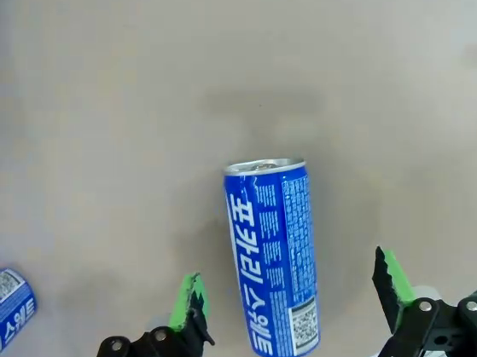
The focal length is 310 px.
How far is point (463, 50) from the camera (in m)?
0.226
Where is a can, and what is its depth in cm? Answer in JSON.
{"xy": [268, 198], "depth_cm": 16.9}
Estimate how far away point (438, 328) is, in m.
0.086
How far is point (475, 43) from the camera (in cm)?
22.6
